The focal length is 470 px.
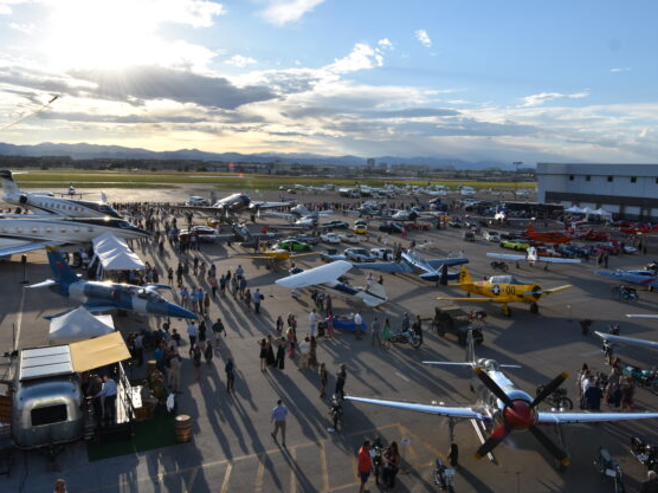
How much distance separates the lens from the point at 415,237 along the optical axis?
166 ft

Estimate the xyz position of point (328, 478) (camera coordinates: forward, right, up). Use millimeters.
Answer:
(11169, -29, -5533)

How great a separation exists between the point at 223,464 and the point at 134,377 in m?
5.97

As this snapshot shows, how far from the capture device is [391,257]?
1350 inches

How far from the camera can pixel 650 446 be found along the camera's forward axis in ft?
41.7

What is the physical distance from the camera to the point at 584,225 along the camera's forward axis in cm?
6361

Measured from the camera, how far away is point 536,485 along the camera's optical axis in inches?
444

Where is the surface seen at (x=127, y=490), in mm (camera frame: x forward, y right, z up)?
(10400, -4591, -5539)

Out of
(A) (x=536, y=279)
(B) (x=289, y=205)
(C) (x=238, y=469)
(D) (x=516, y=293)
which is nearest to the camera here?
(C) (x=238, y=469)

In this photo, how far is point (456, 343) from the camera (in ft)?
65.8

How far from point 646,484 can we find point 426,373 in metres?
7.84

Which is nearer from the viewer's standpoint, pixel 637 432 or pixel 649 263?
pixel 637 432

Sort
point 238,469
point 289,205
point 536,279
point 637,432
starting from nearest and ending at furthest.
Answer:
point 238,469 < point 637,432 < point 536,279 < point 289,205

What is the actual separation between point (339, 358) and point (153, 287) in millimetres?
9740

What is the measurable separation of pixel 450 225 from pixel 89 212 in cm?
4052

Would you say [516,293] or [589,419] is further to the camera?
[516,293]

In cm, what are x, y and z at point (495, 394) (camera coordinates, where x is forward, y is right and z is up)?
(1160, 402, -360)

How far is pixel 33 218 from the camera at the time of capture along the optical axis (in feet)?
106

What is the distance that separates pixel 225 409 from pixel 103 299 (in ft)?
31.0

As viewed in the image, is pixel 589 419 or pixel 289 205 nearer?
pixel 589 419

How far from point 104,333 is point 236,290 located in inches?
407

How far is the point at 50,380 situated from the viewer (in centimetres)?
1183

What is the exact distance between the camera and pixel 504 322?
23174 mm
